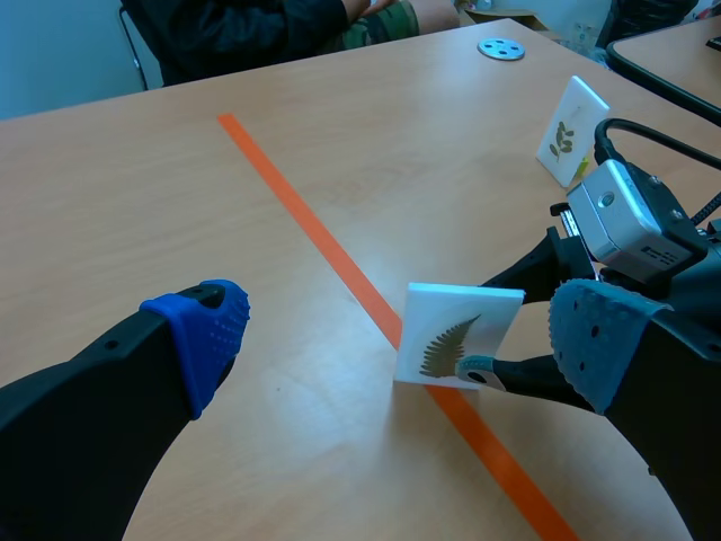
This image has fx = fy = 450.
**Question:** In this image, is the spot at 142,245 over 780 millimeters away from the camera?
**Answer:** no

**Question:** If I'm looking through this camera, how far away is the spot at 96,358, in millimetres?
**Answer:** 74 millimeters

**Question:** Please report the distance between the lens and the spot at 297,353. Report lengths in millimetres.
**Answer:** 329 millimeters

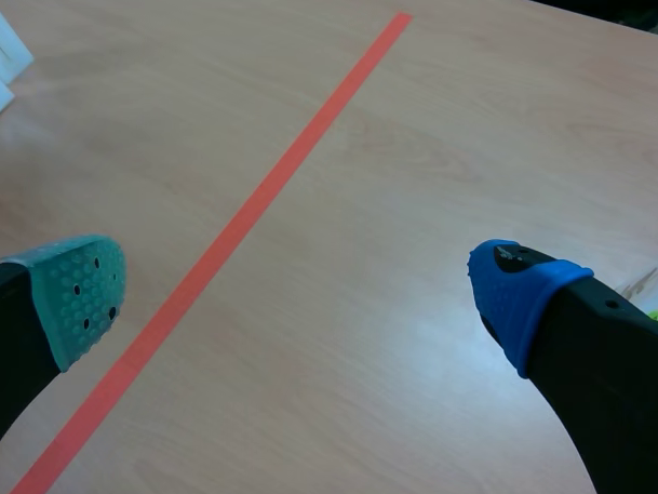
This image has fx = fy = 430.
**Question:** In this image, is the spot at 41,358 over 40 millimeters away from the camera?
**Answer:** yes

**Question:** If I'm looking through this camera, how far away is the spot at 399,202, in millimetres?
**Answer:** 377 millimeters

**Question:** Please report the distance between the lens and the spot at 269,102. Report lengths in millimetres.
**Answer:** 447 millimeters

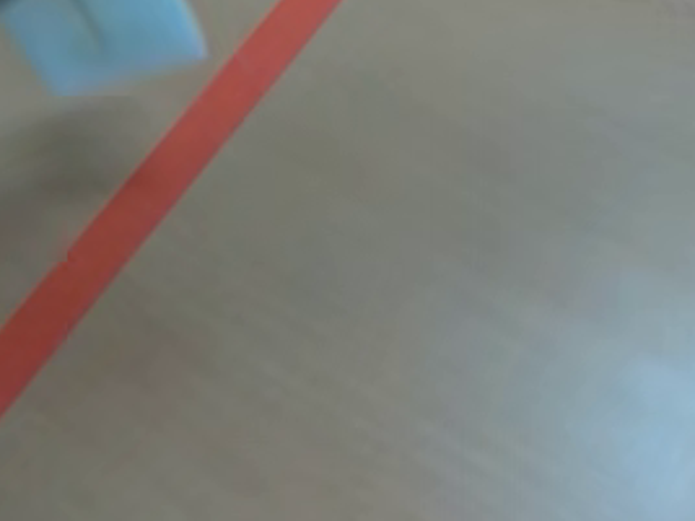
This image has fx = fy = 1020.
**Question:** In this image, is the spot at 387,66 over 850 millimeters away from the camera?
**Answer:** no

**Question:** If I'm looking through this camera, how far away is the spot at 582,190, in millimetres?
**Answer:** 348 millimeters

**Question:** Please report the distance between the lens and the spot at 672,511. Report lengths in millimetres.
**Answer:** 300 millimeters

